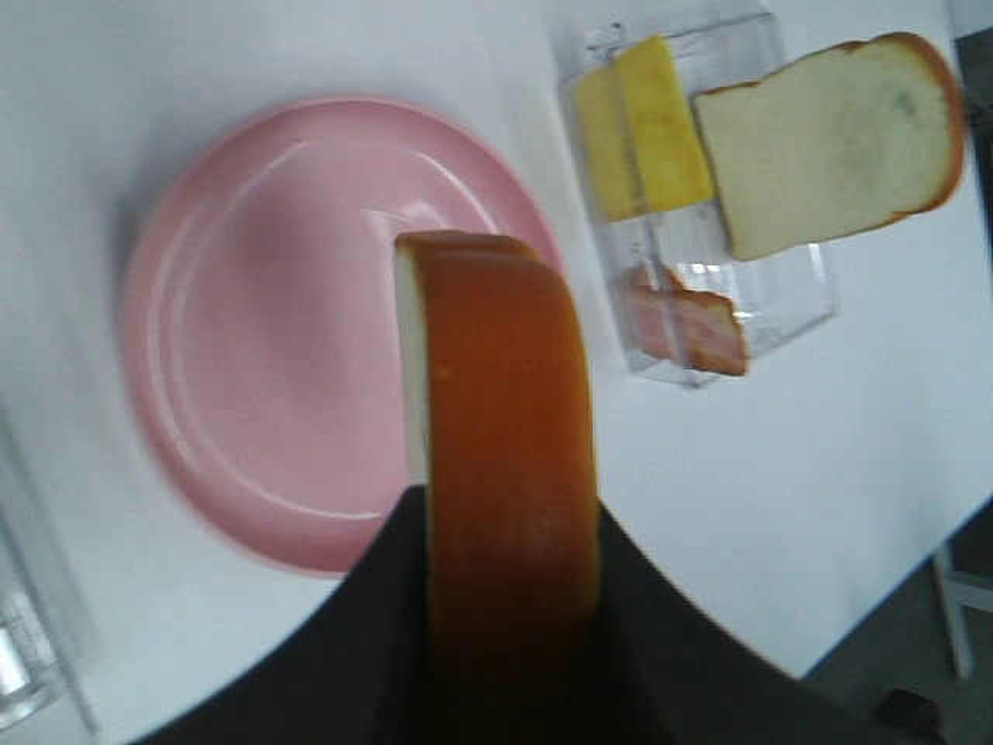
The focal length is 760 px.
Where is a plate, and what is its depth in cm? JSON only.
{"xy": [266, 357], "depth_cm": 33.6}
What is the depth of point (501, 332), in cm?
8.9
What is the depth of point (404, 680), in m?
0.078
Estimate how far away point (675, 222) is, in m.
0.470
